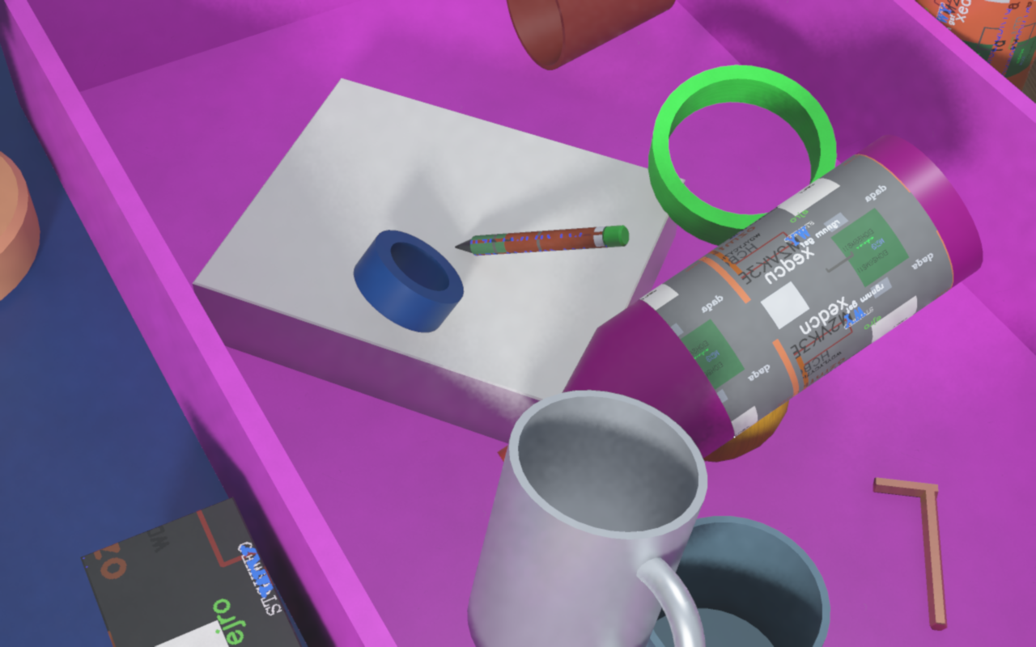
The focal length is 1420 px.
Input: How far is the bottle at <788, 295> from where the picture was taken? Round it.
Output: 56 centimetres
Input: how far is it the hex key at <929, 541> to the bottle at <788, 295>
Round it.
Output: 16 centimetres
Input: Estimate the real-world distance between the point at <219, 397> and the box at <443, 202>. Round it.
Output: 20 centimetres
